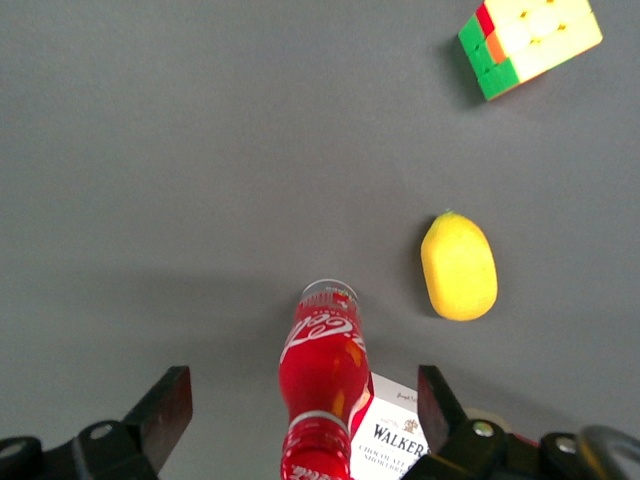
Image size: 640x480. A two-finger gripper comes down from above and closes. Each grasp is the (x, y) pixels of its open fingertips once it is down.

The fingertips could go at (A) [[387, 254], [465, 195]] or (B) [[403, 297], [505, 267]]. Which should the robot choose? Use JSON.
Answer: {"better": "B", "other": "slips"}

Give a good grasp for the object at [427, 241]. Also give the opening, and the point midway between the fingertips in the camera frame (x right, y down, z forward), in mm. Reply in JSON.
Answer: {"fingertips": [[423, 309], [486, 225]], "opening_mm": 82, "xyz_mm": [102, 22, 303]}

